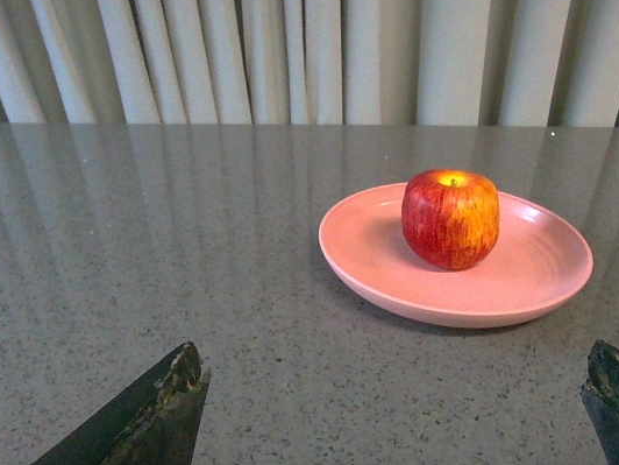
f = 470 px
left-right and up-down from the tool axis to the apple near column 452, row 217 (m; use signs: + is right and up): (+0.062, -0.064)
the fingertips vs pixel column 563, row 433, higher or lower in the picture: higher
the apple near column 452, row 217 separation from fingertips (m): 0.216
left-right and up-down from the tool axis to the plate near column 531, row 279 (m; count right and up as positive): (+0.125, -0.114)
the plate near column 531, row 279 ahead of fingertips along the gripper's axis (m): 0.198
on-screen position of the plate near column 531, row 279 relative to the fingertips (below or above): above
